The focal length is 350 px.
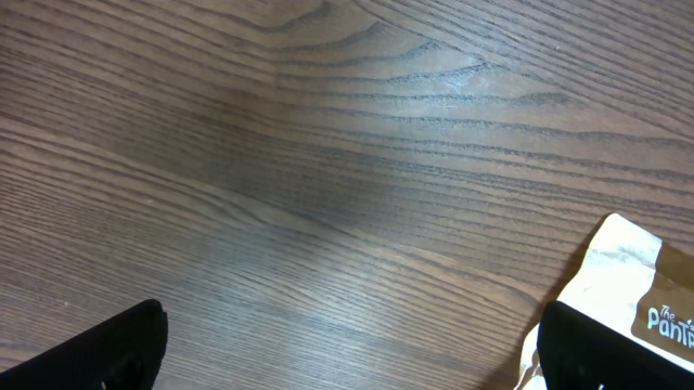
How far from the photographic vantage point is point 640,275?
0.24 meters

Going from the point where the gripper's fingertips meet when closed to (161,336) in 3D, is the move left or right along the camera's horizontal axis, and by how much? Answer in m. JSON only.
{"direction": "left", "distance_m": 0.047}

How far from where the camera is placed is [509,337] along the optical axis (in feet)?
0.82

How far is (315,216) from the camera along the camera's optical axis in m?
0.23

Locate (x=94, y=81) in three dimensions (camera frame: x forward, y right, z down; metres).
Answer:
(0.201, -0.146, -0.066)

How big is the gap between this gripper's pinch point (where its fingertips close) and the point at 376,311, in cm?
15.8

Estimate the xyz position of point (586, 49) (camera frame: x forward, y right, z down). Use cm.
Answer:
(19.7, 13.4, -8.3)

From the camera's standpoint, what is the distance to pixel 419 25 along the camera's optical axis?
19.3cm

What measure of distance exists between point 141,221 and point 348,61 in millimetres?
165

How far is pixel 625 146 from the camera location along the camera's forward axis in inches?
8.35

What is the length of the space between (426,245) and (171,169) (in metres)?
0.17

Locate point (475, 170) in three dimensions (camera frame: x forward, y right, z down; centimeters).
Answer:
(21.6, 7.8, -1.5)

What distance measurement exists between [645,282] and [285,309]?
0.813 ft

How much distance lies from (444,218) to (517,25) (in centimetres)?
11.8

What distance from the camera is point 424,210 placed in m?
0.22

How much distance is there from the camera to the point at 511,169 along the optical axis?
0.22 m

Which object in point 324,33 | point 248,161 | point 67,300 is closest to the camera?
point 324,33

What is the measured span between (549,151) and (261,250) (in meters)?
0.19

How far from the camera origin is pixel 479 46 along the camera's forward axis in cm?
19.6

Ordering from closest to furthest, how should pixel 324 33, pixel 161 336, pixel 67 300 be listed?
pixel 161 336 < pixel 324 33 < pixel 67 300

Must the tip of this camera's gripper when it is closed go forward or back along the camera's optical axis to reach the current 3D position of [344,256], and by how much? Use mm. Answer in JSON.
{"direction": "forward", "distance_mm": 137}

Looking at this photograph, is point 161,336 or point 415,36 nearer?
point 161,336

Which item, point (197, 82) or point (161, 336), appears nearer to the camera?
point (161, 336)

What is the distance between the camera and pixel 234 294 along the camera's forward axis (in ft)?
0.79

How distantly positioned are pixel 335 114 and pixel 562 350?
0.530 ft

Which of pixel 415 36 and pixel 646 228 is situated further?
pixel 646 228

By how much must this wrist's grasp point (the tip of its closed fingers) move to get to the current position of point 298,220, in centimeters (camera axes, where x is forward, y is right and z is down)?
(13.0, -3.1, -1.8)
